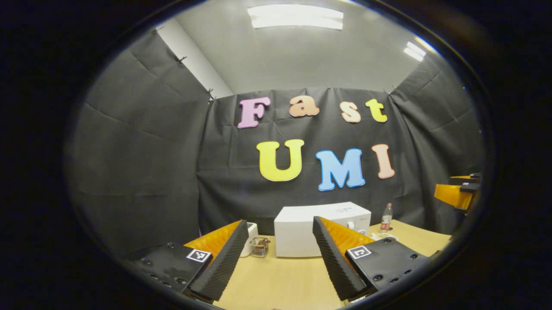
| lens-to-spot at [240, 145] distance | 108.0 centimeters |
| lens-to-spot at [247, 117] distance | 117.2 centimeters |
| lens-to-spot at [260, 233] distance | 84.4 centimeters |
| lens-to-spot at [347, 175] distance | 91.7 centimeters |
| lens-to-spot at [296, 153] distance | 100.2 centimeters |
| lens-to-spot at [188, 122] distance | 92.9 centimeters |
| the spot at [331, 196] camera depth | 88.4 centimeters |
